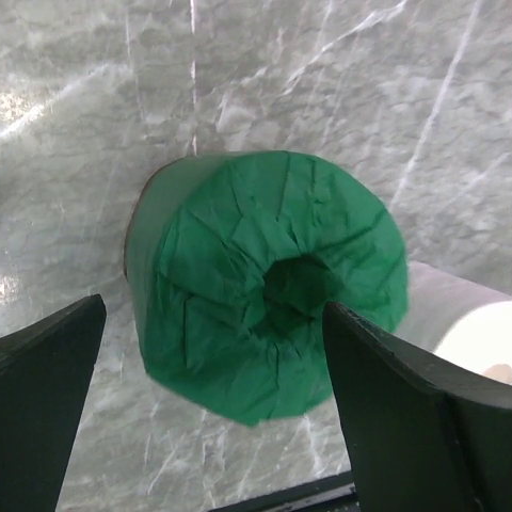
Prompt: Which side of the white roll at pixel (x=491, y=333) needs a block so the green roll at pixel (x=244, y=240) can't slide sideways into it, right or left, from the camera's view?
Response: left

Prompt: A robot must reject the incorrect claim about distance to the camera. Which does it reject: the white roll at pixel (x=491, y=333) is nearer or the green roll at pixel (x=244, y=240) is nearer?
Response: the white roll is nearer

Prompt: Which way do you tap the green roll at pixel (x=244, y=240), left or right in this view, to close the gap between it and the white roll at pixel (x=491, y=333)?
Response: right

